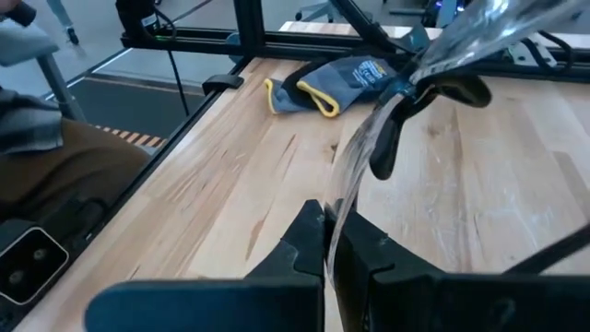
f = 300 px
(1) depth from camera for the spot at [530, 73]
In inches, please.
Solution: 16.5 inches
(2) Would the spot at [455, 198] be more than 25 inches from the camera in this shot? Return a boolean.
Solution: false
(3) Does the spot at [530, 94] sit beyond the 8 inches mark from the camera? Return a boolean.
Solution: true
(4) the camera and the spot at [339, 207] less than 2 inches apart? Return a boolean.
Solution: false
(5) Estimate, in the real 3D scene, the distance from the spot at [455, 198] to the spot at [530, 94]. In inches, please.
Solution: 9.5 inches
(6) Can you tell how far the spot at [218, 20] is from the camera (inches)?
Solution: 110.1 inches
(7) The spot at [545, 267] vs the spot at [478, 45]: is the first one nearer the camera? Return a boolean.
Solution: false
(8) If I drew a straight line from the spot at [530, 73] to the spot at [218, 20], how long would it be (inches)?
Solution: 112.9 inches
